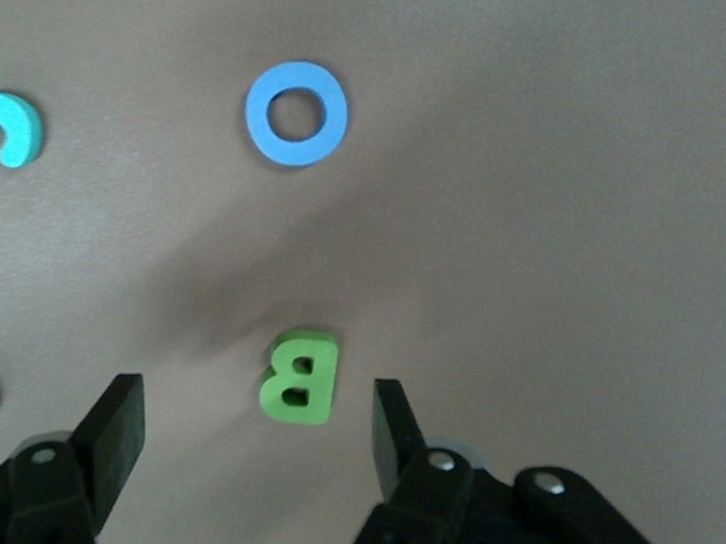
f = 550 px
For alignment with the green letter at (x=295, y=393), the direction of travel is right.
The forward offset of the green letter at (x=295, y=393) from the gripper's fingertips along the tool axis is 3 cm.
